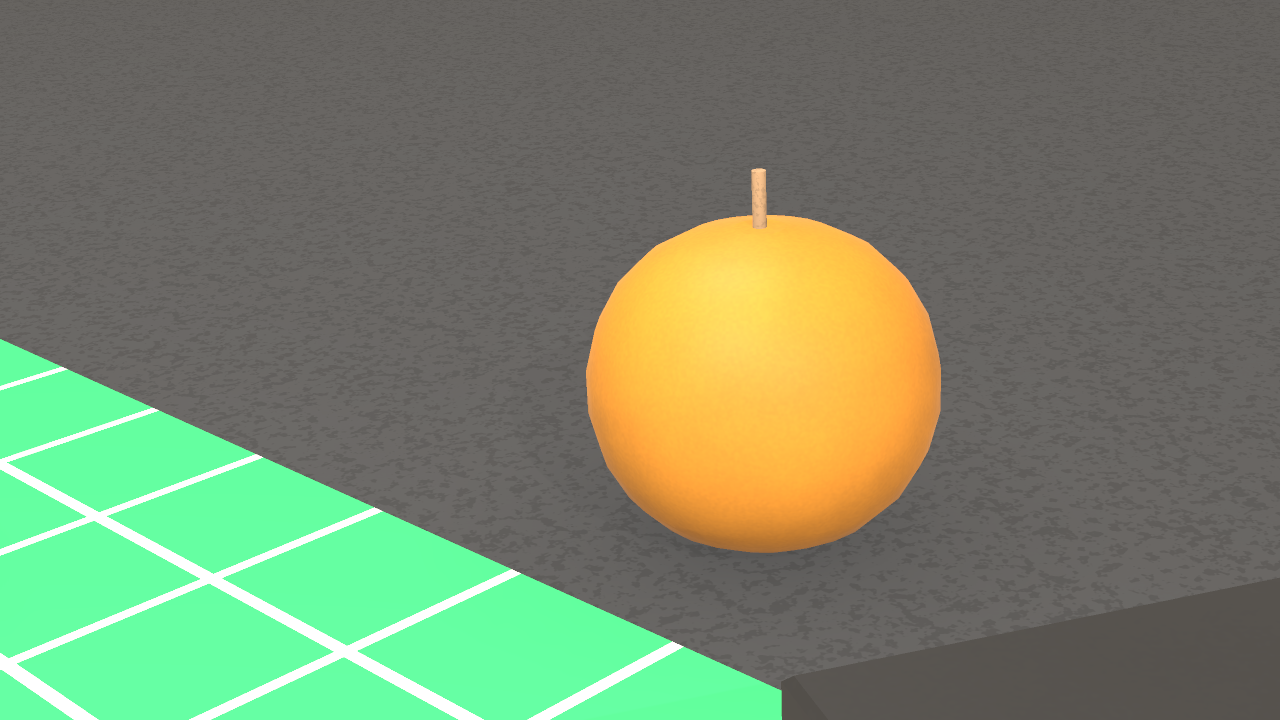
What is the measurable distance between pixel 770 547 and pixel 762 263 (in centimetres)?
5.0

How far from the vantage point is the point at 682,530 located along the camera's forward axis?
0.33 m

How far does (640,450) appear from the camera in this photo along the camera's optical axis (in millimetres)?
322

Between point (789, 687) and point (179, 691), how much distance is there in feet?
0.58

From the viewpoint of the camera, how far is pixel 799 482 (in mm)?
316

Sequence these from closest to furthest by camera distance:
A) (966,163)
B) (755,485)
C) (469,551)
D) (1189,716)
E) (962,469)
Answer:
(1189,716)
(755,485)
(469,551)
(962,469)
(966,163)

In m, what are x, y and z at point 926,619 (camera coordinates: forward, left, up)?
(0.318, -0.048, -0.043)

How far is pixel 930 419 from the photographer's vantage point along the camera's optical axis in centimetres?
32.9

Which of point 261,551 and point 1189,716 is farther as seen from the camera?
point 261,551

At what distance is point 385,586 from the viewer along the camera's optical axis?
33.7 centimetres

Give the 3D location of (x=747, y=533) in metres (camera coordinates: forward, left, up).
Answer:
(0.324, -0.018, -0.030)

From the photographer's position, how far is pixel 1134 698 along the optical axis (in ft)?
0.48

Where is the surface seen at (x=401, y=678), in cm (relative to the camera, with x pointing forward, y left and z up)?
(30.6, 3.8, -5.1)

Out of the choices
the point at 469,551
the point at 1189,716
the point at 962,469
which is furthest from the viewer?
the point at 962,469

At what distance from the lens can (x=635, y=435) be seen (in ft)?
1.06

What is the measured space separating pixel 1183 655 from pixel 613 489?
22.4cm

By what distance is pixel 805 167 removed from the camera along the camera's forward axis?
58.9 cm

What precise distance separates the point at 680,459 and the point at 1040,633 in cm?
16.2

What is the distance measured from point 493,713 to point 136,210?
0.32 metres

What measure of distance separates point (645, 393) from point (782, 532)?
0.03 meters

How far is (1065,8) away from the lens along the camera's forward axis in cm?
81.1
